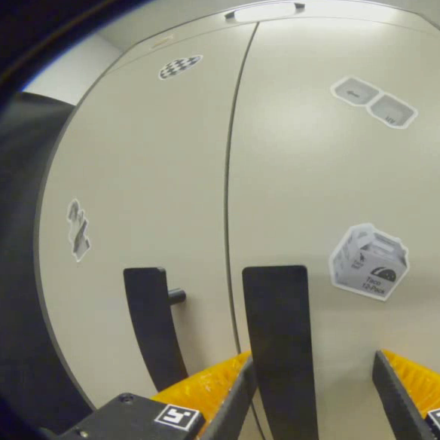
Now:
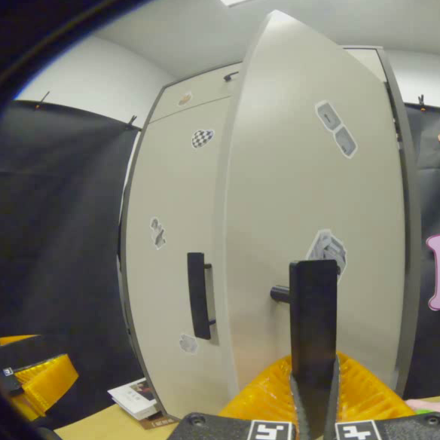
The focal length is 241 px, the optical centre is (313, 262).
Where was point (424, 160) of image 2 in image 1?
hidden
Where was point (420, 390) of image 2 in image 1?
hidden
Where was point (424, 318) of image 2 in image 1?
hidden
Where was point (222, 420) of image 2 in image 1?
on the gripper
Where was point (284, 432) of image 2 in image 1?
on the gripper
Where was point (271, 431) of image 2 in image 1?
on the gripper
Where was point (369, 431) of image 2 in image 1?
on the gripper
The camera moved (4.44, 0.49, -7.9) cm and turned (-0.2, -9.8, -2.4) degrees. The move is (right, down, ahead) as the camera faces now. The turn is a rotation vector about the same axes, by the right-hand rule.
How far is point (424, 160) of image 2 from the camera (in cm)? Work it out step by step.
Same point in image 1: hidden, so can't triangulate
Estimated depth ≈ 40.8 cm
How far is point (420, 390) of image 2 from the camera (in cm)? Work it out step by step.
Same point in image 1: hidden, so can't triangulate
Estimated depth ≈ 41.3 cm
